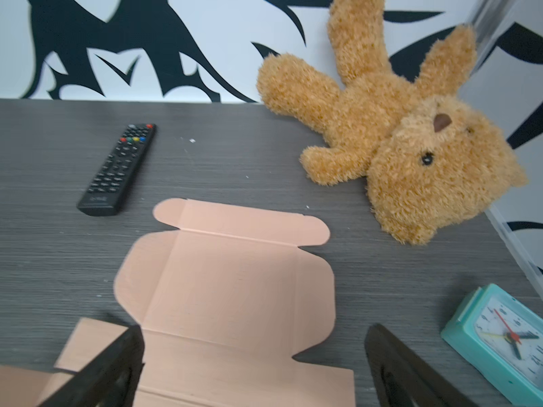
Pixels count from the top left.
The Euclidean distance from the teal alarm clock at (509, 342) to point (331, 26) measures 369 mm.
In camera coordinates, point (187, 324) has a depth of 204 mm.
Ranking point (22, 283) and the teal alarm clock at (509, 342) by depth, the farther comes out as point (22, 283).
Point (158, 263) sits 229 mm from the camera.
